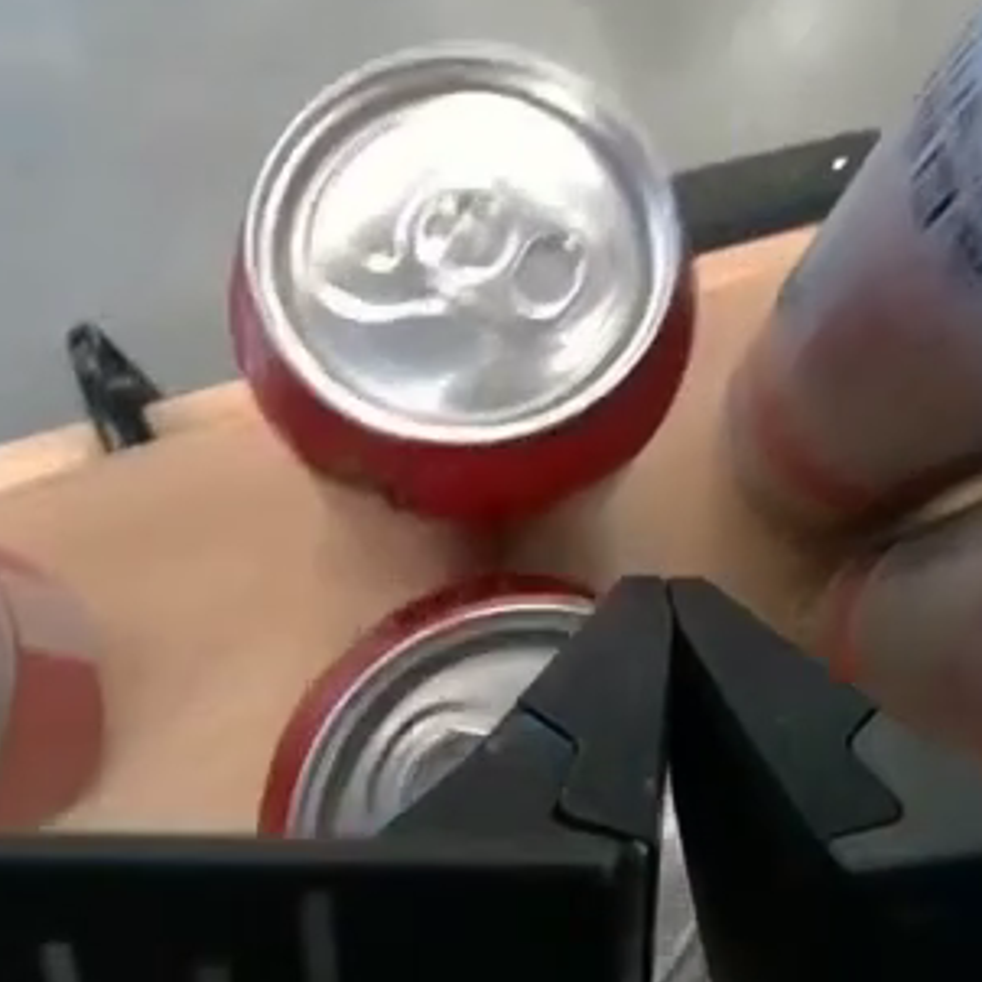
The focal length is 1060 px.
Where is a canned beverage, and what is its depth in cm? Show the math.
Position in the image: (463, 268)
Edge pixels: (417, 508), (520, 54)
Size in pixels = sqrt((520 - 417)^2 + (508 - 54)^2) = 466 px
True size: about 6.2 cm
Distance from the camera = focal length * true size / size in pixels = 1060 * 6.2 / 466 = 14.1 cm
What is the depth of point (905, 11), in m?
1.50
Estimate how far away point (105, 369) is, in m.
0.37
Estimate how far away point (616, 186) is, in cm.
13.8
